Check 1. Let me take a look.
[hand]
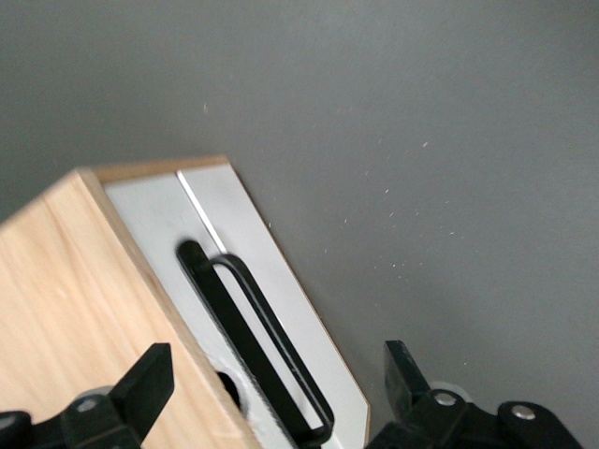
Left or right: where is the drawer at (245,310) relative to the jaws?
left
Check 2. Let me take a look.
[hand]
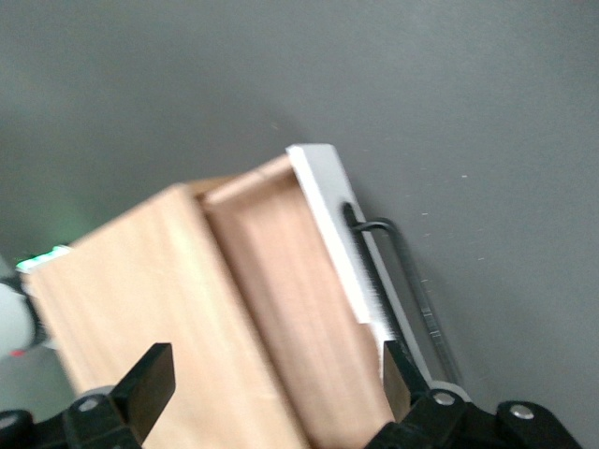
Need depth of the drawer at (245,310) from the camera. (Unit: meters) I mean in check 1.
0.286
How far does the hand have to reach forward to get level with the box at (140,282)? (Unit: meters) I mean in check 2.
0.165
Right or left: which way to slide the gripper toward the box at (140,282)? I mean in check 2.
left
